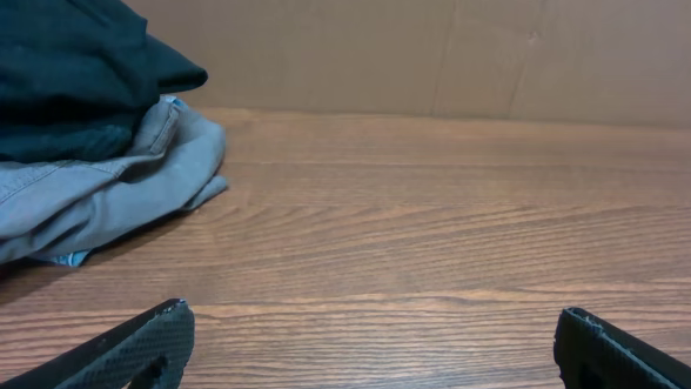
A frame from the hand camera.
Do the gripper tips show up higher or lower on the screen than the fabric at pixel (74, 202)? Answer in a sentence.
In the frame, the gripper tips appear lower than the fabric at pixel (74, 202).

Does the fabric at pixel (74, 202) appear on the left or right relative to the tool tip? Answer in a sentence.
Relative to the end effector, the fabric at pixel (74, 202) falls on the left.

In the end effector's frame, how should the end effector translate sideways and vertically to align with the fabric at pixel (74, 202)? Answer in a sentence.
To center the fabric at pixel (74, 202) on the tool axis, the gripper moves 22.0 cm to the left and 5.9 cm down.

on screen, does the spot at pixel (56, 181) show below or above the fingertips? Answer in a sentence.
The spot at pixel (56, 181) appears above the fingertips in the camera image.

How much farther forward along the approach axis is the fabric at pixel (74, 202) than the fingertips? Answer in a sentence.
Ignoring sideways offset, the fabric at pixel (74, 202) is ahead of the fingertips along the tool axis by 17.0 cm.

